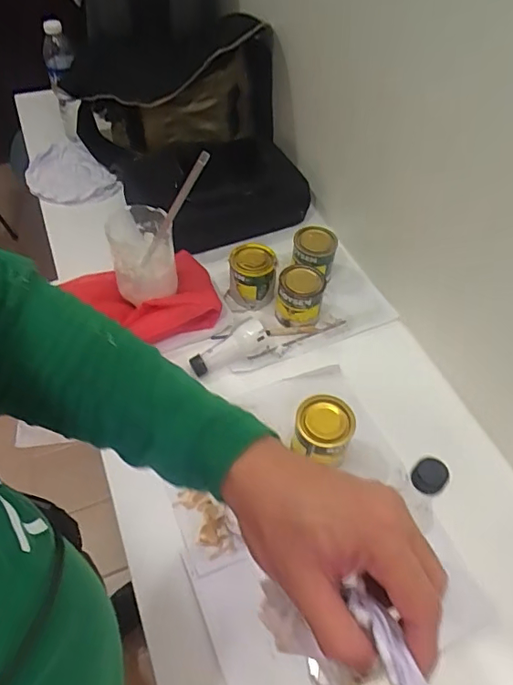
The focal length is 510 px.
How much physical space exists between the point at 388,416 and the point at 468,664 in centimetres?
29.9

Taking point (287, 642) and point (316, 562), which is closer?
point (316, 562)

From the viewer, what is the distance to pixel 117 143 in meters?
1.020

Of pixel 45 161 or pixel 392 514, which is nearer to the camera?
pixel 392 514

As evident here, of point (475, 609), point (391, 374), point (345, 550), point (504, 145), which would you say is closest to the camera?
point (345, 550)

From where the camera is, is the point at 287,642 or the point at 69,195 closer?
the point at 287,642

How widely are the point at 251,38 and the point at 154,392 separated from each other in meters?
0.766

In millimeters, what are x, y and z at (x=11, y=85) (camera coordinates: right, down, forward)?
(-567, -595, 1179)

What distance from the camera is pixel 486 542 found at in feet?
2.070

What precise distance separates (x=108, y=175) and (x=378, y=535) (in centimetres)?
93.1

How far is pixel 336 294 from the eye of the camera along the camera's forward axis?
2.783 ft

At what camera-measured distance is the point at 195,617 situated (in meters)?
0.554

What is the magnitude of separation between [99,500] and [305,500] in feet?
1.375

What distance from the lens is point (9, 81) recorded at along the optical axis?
1173 mm

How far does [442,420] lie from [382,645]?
48.9 centimetres

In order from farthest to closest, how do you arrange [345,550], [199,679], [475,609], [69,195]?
[69,195] > [475,609] > [199,679] > [345,550]

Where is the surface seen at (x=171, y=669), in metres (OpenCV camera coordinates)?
(-0.088, 0.338, 0.527)

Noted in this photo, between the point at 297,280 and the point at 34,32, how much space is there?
0.782 m

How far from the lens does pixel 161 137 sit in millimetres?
934

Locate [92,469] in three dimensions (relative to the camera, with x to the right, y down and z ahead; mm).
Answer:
(-206, 160, 641)

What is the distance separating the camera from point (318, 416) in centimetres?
62.5

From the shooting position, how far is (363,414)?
71.8 cm

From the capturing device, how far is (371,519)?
0.277m
